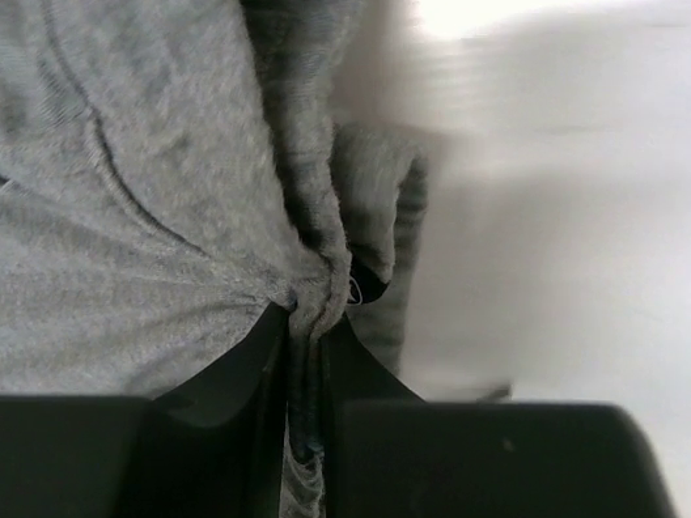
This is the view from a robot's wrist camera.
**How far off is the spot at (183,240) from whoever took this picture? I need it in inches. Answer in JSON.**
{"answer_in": 6.7}

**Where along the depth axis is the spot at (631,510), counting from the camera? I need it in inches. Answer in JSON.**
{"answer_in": 1.2}

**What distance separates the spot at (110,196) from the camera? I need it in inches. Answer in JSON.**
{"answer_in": 6.6}

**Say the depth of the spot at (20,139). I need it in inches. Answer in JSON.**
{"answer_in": 6.7}

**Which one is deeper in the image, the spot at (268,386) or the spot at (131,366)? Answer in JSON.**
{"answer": "spot at (131,366)"}

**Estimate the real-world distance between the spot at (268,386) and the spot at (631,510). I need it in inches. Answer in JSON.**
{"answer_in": 2.5}

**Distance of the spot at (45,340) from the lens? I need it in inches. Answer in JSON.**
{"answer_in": 8.1}

